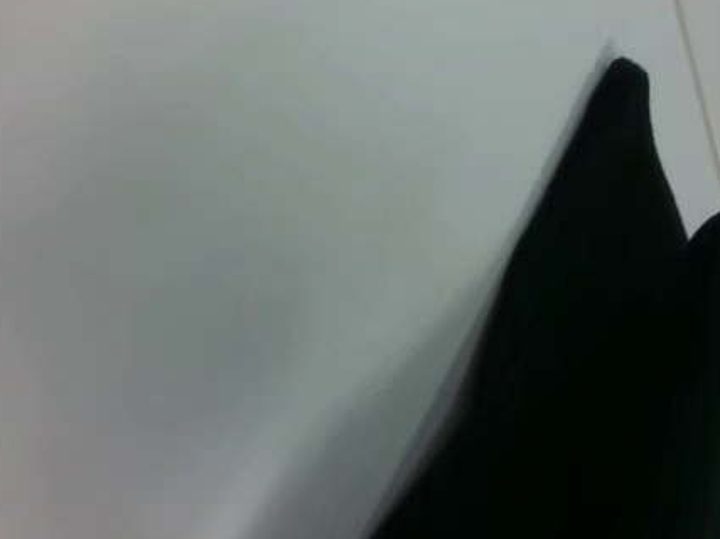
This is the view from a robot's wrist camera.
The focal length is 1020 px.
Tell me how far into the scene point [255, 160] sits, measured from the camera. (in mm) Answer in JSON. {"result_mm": 173}
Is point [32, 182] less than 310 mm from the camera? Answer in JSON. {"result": true}
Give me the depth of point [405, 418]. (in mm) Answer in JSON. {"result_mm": 210}
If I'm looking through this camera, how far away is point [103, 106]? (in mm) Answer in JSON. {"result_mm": 146}
